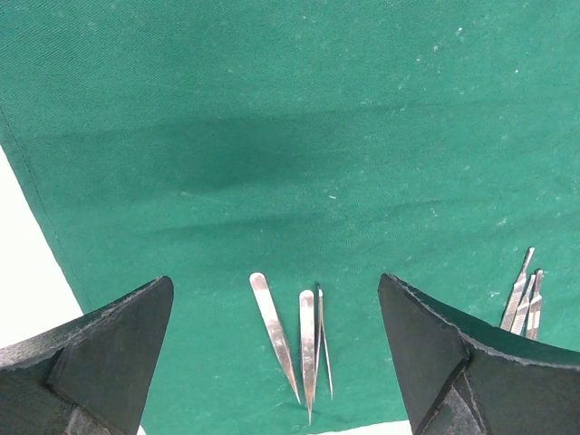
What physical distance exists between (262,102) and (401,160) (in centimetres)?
8.5

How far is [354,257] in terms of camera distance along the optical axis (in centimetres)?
23.1

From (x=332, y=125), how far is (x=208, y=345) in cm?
17.7

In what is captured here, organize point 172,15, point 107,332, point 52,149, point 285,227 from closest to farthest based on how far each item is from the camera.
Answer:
point 107,332, point 172,15, point 52,149, point 285,227

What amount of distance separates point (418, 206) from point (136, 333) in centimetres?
17.1

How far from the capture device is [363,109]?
0.184 metres

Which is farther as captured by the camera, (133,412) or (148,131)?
(148,131)

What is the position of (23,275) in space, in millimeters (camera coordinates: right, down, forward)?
(-162, 33, 207)

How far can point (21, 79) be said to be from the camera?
0.155 metres

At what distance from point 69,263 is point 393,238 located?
198 mm

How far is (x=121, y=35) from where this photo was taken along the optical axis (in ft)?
0.501

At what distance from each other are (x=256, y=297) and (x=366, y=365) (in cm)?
12.0

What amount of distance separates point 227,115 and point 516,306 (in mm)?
264

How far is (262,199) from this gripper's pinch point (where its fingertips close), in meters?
0.065

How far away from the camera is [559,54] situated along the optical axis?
0.183 metres

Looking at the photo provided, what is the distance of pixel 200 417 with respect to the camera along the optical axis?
295 mm

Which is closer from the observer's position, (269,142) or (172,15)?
(172,15)

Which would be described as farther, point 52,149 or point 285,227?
point 285,227

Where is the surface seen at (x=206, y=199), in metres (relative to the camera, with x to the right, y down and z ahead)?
(-0.050, -0.011, 0.197)

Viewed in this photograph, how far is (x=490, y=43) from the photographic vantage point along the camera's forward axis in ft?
0.575

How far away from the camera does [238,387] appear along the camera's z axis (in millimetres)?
283

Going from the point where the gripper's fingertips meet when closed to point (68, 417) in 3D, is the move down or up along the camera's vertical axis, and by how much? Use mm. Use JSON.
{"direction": "down", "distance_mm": 19}

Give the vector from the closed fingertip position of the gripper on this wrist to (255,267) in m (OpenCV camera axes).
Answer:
(-0.018, 0.006, 0.077)

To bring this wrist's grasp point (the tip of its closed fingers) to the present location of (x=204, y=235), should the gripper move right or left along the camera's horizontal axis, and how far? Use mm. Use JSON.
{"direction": "left", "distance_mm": 46}

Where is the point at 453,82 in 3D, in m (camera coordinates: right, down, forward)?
(0.082, -0.072, 0.183)

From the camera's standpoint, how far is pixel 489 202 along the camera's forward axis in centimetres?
22.3

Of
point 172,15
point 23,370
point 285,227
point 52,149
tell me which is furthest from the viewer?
point 285,227
